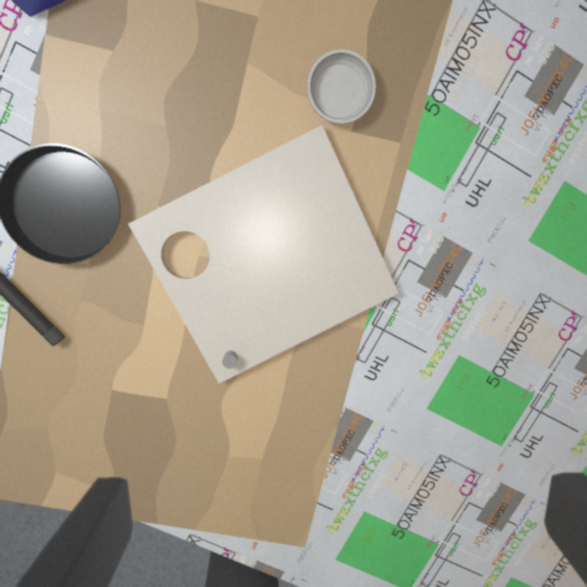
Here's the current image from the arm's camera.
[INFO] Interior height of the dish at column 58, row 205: 15mm
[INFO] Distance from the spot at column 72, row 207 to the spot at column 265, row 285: 189mm
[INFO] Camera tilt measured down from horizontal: 79 degrees
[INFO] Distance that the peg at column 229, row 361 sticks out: 13mm
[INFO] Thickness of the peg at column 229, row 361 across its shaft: 14mm
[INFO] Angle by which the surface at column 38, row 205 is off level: 0 degrees
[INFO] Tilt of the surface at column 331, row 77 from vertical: 90 degrees
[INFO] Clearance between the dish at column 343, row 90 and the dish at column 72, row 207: 186mm
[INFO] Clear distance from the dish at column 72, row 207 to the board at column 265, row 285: 8mm
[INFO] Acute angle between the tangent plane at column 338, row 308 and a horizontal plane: 0 degrees
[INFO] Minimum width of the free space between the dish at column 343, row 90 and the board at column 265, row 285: 5mm
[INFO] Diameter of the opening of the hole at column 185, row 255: 44mm
